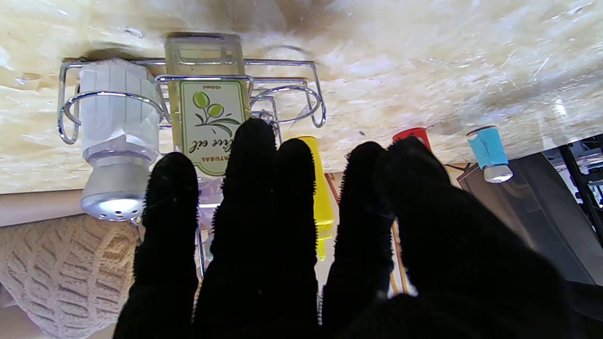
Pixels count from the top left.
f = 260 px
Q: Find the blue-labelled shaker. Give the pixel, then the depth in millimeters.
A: column 487, row 151, 433 millimetres
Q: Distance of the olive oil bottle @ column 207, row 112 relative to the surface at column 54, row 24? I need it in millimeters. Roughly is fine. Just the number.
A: 92
